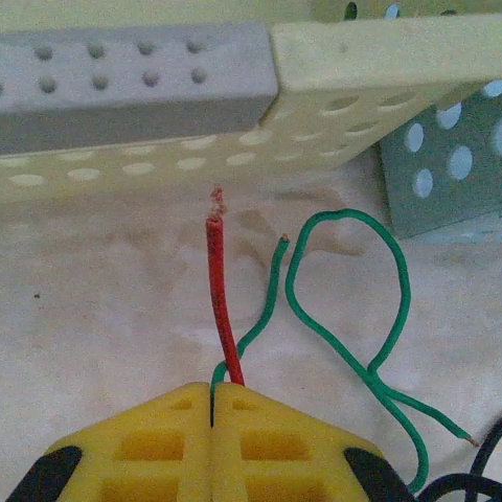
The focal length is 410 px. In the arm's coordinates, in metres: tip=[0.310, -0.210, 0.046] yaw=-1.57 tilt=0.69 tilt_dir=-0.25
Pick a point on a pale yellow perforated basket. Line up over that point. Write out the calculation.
Pale yellow perforated basket: at (356, 78)
Spot straight below the gripper: (189, 389)
Offset right in the image ~ 0.010 m
Offset up in the image ~ 0.050 m
Image right, in the arm's axes = (cos(yaw), sin(yaw)) = (cos(-1.57), sin(-1.57)) = (0.001, -1.000)
Image up, in the arm's axes = (-sin(yaw), cos(yaw)) = (1.000, 0.001)
Move = offset right * image right + offset up * image up = 0.010 * (0.001, -1.000) + 0.050 * (1.000, 0.001) = (0.050, -0.010) m
Target = tip + move = (0.310, -0.210) + (0.050, -0.010) = (0.360, -0.220) m
Distance to move = sqrt(0.050**2 + (-0.010)**2) = 0.051 m
Lined up already (within 0.02 m)? 0.051 >= 0.02, so no
